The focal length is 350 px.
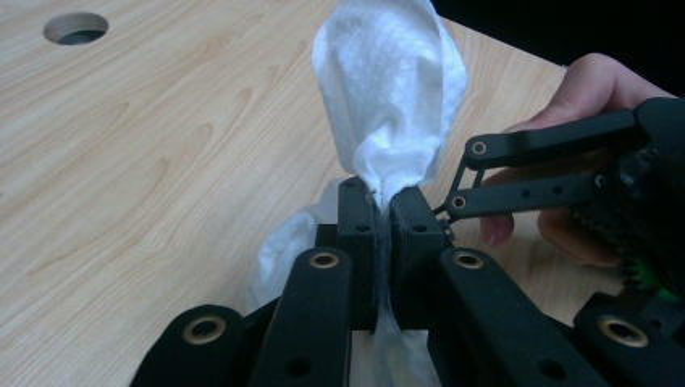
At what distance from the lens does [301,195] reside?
238mm

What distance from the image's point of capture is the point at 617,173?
0.369 feet

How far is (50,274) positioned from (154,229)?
0.181 feet

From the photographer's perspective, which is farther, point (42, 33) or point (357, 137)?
point (42, 33)

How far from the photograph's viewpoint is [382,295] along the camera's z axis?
0.09 metres

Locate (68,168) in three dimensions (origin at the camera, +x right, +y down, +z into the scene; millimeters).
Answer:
(-179, -17, 228)

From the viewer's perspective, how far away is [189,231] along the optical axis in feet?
0.70

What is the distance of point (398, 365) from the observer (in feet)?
0.27

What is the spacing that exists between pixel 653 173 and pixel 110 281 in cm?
24.8

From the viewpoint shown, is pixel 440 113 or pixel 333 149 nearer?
pixel 440 113

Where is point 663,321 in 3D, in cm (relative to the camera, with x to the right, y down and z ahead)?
(10.0, 4.0, 10.9)

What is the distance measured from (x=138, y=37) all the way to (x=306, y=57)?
0.15 meters

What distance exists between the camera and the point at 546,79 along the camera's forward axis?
0.35m

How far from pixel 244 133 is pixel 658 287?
242 millimetres

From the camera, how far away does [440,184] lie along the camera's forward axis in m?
0.26

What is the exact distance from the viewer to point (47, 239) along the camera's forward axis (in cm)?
20.0

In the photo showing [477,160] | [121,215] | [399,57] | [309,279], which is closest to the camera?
[309,279]
